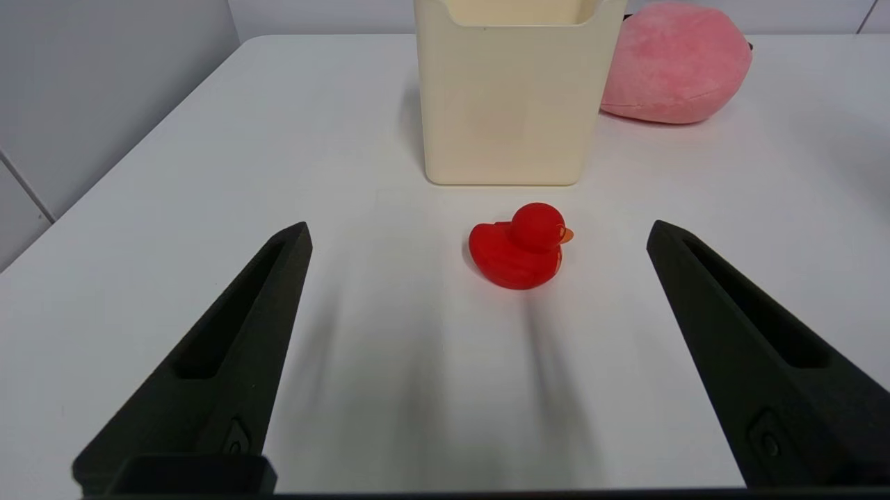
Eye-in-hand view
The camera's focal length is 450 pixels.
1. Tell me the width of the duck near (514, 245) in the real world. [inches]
2
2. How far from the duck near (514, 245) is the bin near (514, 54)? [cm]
11
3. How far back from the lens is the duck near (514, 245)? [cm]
24
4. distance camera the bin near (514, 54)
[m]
0.25
